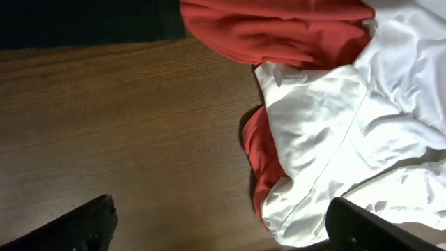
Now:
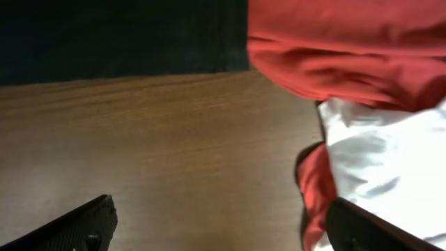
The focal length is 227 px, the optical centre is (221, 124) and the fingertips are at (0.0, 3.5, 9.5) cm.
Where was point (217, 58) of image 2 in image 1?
[153, 26]
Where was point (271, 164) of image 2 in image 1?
[217, 129]
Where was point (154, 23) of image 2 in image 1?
out of view
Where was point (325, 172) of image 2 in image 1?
[265, 133]
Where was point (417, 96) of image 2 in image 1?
[336, 58]
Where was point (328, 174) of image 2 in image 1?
[269, 135]
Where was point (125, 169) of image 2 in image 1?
[69, 146]
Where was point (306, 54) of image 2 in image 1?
[238, 20]
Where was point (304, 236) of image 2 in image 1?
[254, 196]
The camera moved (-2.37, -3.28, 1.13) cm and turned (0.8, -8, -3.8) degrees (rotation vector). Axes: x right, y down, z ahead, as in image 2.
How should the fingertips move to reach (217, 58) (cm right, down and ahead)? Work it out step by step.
Same point in image 1: (153, 26)
Lens distortion: small
With the camera's turn undone = (153, 26) rotated by (-0.8, 8, 3.8) degrees = (193, 29)
Shift in y = 29 - 58 = -29 px
Pixels from centre = 29 - 124 = -95 px
Depth = (focal length × move down - pixels from centre × move ahead) / shift = (227 × (-3.28) - (-95) × 1.13) / (-29) = (-744.56 - (-107.35)) / (-29) = -637.21 / (-29) = 22.0 cm
Right of the camera = (x - centre x) × depth / focal length = (217 - 221) × 22.0 / 227 = -0.4 cm
Down from the camera = (y - centre y) × depth / focal length = (58 - 124) × 22.0 / 227 = -6.4 cm
Offset = (right, down, depth) - fingertips = (-0.4, -6.4, 22.0) - (0.0, 3.5, 9.5) = (-0.4, -9.9, 12.5) cm
Would the fingertips close on that exact spot? no
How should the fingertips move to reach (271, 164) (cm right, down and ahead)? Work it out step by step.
Same point in image 1: (217, 129)
Lens distortion: small
With the camera's turn undone = (217, 129) rotated by (-0.8, 8, 3.8) degrees = (248, 133)
Shift in y = 133 - 164 = -31 px
Pixels from centre = 133 - 124 = 9 px
Depth = (focal length × move down - pixels from centre × move ahead) / shift = (227 × (-3.28) - 9 × 1.13) / (-31) = (-744.56 - 10.17) / (-31) = -754.73 / (-31) = 24.3 cm
Right of the camera = (x - centre x) × depth / focal length = (271 - 221) × 24.3 / 227 = 5.4 cm
Down from the camera = (y - centre y) × depth / focal length = (164 - 124) × 24.3 / 227 = 4.3 cm
Offset = (right, down, depth) - fingertips = (5.4, 4.3, 24.3) - (0.0, 3.5, 9.5) = (5.4, 0.8, 14.8) cm
Would the fingertips close on that exact spot? no
